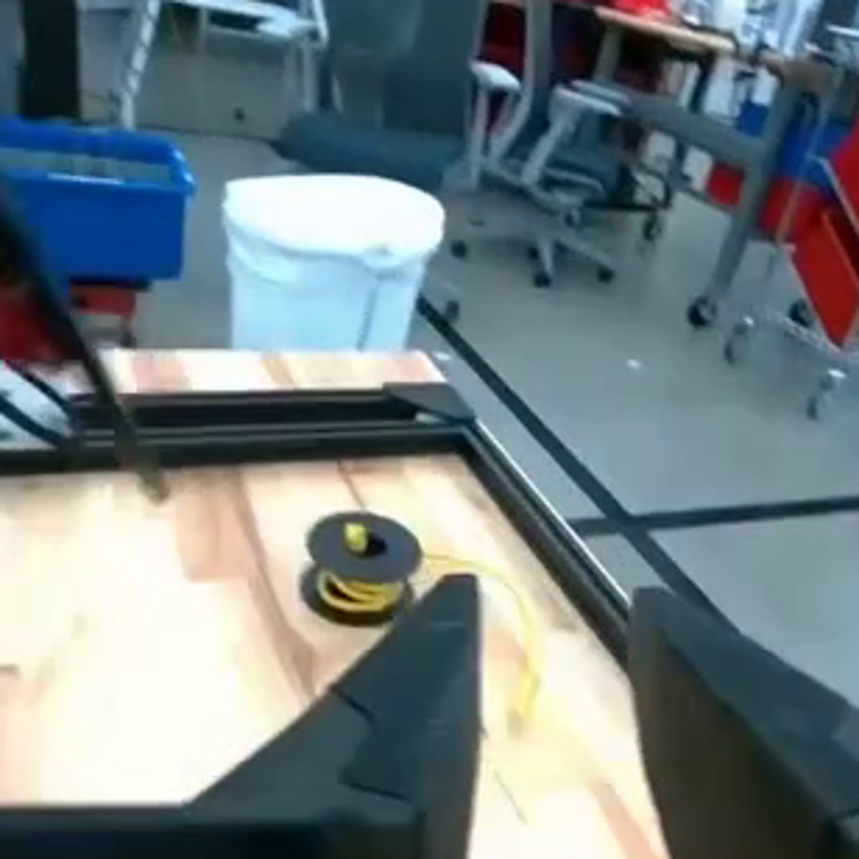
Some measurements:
Tell me how wide the black spool @ (x=380, y=567) is.
(A) 0.096 m
(B) 0.053 m
(C) 0.174 m
Answer: B
What distance separates the black spool @ (x=380, y=567) from the camera?
(A) 1.118 m
(B) 0.516 m
Answer: B
